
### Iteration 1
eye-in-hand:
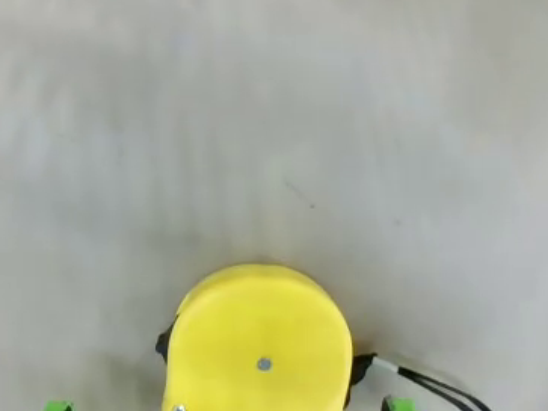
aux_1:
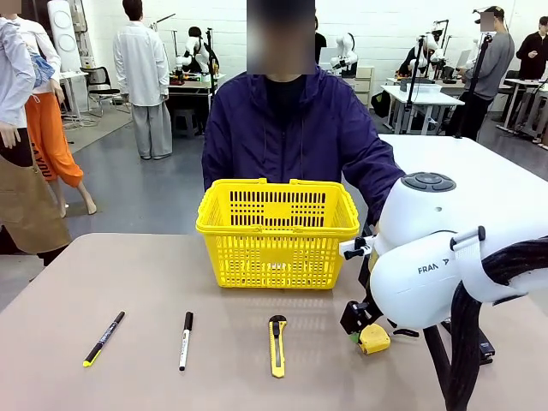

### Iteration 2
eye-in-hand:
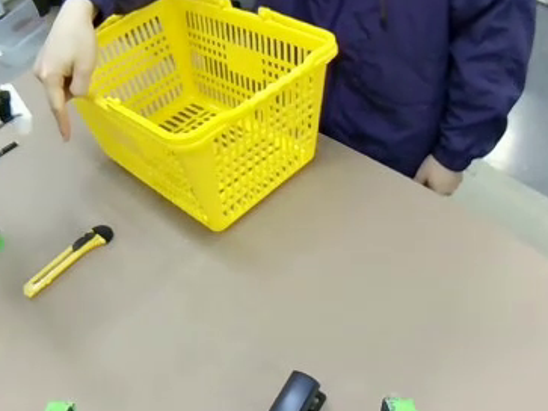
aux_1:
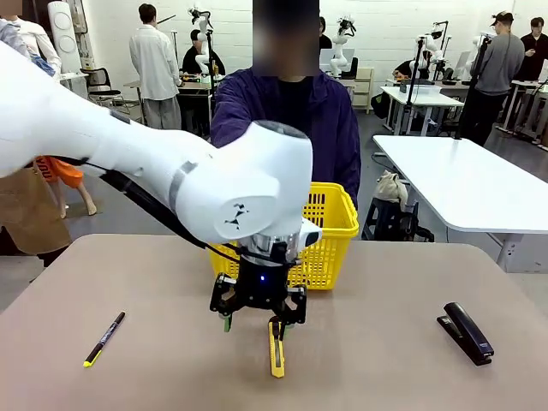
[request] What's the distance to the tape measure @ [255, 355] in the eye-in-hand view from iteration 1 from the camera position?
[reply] around 16.2 cm
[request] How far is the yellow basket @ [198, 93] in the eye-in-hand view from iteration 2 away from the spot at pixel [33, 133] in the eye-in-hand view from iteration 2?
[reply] around 31.5 cm
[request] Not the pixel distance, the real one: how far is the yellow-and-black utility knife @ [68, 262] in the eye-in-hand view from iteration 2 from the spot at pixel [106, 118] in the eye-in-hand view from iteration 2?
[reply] around 19.6 cm
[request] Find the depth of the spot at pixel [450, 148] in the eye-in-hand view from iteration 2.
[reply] around 75.4 cm
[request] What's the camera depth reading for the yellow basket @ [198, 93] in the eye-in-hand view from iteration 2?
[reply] around 90.8 cm
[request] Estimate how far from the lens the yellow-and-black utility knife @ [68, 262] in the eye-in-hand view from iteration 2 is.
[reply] around 68.7 cm
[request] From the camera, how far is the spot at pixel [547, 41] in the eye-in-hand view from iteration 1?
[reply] around 18.2 cm
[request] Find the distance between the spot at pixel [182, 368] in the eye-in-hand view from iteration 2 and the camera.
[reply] around 57.0 cm
